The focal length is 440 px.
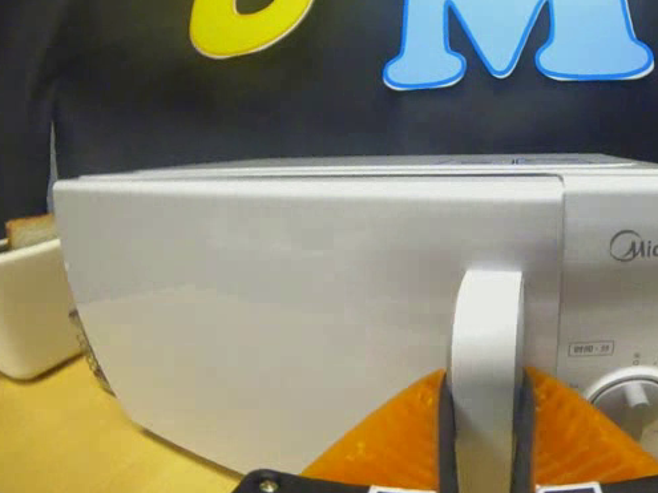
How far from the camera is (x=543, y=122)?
44.8cm

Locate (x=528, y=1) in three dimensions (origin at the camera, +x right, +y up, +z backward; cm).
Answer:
(21.9, 34.5, -41.1)

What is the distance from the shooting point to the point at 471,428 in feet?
0.423

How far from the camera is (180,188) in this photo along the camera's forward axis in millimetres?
203

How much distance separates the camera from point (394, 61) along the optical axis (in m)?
0.511

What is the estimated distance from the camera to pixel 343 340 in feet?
0.589

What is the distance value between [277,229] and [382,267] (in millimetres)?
47

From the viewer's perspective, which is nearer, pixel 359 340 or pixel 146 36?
pixel 359 340

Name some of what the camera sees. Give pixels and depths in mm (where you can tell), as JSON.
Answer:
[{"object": "toaster", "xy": [9, 306]}, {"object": "microwave", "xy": [313, 306], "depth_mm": 181}, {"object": "worktop", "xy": [19, 451]}, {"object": "upright door handle", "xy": [485, 347], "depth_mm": 126}]

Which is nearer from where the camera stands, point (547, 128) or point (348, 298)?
point (348, 298)

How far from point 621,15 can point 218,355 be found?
56.6cm

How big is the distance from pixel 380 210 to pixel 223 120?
0.565m

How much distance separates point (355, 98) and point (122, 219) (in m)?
0.410

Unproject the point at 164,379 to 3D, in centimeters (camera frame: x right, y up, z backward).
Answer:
(-10.9, -9.3, -24.8)

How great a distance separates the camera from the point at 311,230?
17.3cm

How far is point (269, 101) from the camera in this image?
0.608 m

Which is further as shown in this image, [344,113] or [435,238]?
[344,113]

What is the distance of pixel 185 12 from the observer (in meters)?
0.653
